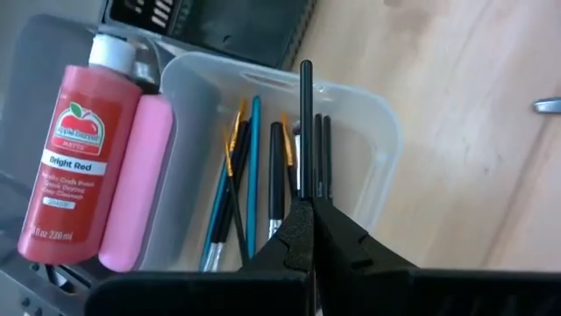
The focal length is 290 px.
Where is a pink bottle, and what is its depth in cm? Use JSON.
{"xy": [121, 245], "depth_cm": 20.6}
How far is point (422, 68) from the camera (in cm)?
19.4
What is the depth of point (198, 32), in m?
0.250
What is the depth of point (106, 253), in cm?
20.9
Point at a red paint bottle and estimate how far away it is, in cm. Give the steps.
Position in the image: (98, 95)
Opposite edges: (53, 263), (115, 37)
Size in pixels = √((115 − 53)² + (263 − 37)²) = 234 px
Physical size ≈ 16.1 cm
Depth = focal length × physical size ÷ size in pixels = 290 × 16.1 ÷ 234 = 20.0 cm
